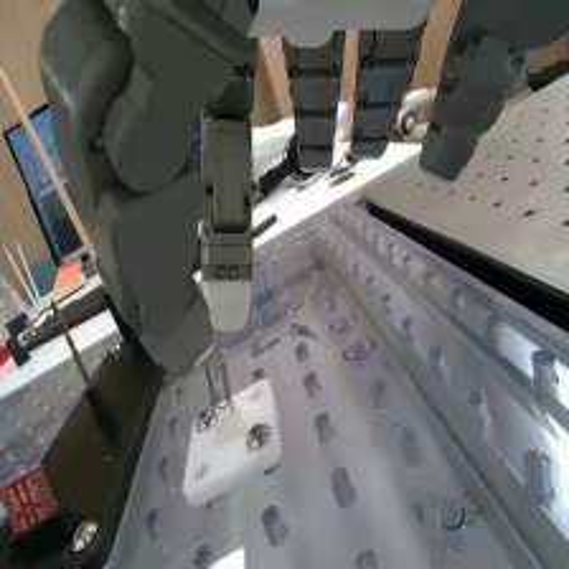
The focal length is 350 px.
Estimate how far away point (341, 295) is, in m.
0.208
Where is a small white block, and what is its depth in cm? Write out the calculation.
Pixel: (234, 455)
Edges: (184, 469), (276, 416)
Apparent size = √((276 - 184)² + (469 - 416)²) = 106 px
Actual size ≈ 4.0 cm
Depth = focal length × actual size / apparent size = 350 × 4.0 / 106 = 13.2 cm
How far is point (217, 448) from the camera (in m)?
0.141
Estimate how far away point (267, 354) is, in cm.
19.5
